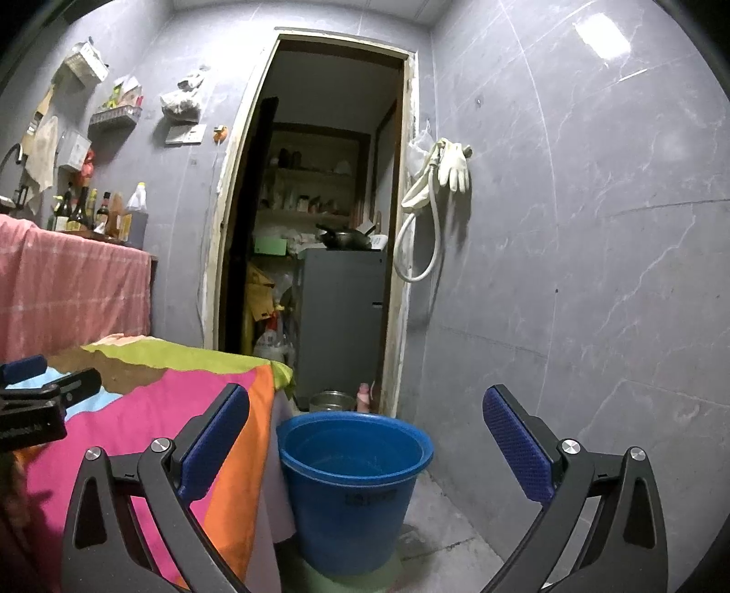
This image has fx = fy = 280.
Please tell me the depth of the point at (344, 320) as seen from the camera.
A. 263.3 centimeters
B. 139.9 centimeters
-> B
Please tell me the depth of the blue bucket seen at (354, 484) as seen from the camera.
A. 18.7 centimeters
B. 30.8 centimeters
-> B
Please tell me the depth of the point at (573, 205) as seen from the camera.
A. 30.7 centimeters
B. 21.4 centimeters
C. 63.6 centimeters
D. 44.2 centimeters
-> D
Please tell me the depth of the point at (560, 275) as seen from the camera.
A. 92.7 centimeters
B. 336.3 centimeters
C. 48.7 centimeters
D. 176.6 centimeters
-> C
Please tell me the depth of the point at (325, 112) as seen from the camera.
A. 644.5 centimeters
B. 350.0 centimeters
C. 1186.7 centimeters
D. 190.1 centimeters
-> D
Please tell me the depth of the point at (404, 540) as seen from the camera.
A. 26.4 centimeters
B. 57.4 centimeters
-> B
